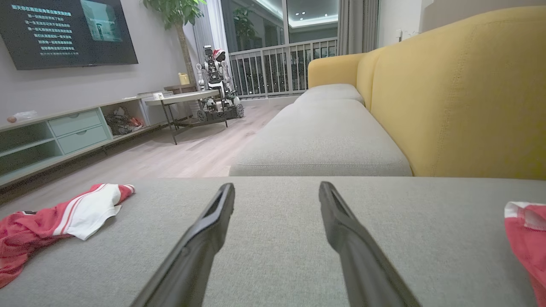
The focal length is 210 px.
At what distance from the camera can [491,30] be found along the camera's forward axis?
0.392 metres

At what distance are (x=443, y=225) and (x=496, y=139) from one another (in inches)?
12.72

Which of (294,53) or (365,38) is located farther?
(294,53)

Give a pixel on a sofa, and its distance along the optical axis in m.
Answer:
[448, 94], 0.457 m

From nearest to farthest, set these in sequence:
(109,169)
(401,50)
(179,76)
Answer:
(401,50) < (109,169) < (179,76)

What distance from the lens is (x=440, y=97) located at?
475mm

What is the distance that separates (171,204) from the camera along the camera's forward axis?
0.411m

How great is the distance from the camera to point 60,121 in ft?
5.393

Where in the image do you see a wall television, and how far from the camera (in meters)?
(64,30), 1.821 meters

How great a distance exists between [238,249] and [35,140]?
2294mm

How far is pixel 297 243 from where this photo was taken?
0.900ft

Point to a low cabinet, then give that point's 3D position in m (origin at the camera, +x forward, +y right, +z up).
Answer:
[77, 128], at (1.763, -1.662, 0.206)

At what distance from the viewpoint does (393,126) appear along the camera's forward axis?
79.9cm

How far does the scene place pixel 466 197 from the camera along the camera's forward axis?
32.3 centimetres

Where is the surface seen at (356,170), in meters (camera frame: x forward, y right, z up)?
(0.585, 0.232, -0.049)

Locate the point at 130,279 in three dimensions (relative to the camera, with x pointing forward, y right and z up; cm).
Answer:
(25.8, -17.6, -15.7)

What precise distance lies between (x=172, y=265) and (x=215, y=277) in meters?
0.213

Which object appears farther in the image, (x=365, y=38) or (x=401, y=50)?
(x=365, y=38)

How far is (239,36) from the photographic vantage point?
12.640ft

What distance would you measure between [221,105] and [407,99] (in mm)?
2533
